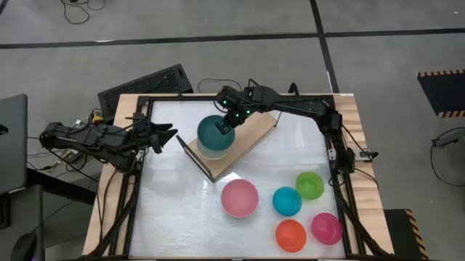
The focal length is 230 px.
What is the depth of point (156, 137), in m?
0.685
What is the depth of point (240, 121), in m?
0.847
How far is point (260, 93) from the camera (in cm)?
70.2
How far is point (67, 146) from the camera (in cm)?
82.7
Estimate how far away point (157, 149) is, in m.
0.697
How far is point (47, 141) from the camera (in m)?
0.769
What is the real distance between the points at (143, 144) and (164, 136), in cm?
7.0
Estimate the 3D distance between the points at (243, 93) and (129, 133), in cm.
38.3
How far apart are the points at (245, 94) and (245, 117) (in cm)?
9.7
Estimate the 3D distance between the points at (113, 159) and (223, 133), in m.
0.445
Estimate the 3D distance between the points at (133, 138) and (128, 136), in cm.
1.5
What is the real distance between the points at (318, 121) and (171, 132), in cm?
47.0
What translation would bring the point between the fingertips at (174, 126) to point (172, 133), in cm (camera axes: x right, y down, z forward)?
0.1, 2.5, -3.4
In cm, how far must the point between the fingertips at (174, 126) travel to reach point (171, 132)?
4.4
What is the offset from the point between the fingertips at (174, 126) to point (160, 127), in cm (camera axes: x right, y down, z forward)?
-5.2, 0.2, 0.4
